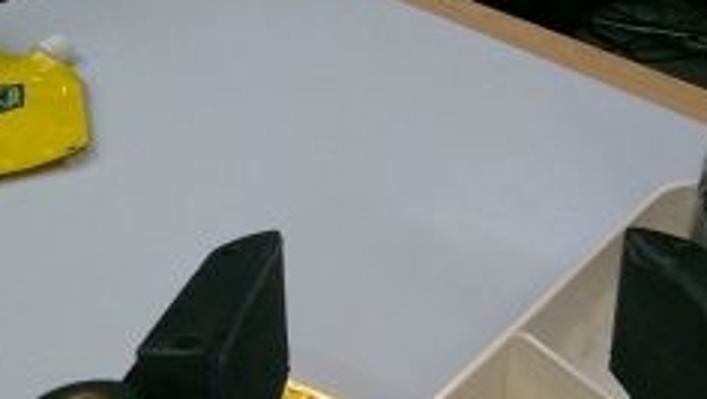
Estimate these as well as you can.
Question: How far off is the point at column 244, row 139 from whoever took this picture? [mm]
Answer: 419 millimetres

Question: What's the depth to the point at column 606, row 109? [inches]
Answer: 16.8 inches

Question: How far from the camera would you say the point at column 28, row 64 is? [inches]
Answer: 18.5 inches

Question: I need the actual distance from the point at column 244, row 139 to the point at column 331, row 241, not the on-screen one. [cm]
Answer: 11.0 centimetres

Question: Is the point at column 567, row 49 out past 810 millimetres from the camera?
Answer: no

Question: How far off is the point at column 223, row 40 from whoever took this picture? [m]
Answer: 0.516 metres

